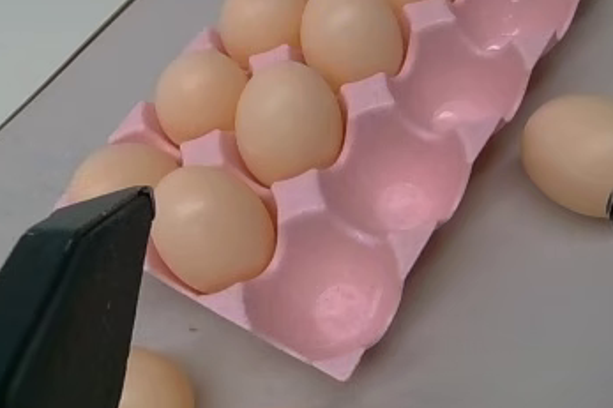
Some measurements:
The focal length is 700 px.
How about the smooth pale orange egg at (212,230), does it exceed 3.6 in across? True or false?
false
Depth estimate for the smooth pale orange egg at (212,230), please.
222 mm
